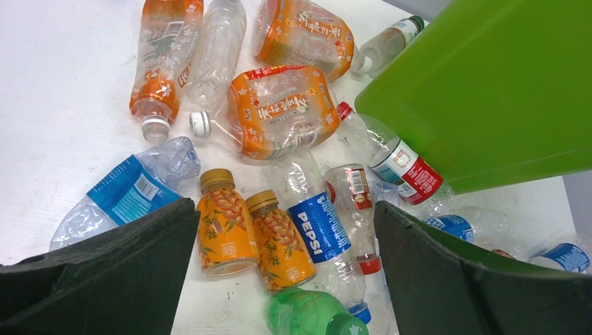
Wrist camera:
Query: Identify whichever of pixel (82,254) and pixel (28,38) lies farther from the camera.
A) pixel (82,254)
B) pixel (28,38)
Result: B)
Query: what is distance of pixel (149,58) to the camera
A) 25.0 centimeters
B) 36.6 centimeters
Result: B)
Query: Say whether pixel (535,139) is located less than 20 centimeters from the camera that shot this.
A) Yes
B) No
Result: B)
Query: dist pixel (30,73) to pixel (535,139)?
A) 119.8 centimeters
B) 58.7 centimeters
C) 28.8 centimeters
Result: B)
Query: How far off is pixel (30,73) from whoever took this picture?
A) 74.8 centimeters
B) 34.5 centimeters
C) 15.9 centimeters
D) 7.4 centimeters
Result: B)
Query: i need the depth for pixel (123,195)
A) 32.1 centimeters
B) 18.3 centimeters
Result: A)
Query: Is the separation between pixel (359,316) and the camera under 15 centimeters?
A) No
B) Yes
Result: A)
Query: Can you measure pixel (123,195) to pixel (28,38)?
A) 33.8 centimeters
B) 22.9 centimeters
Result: B)
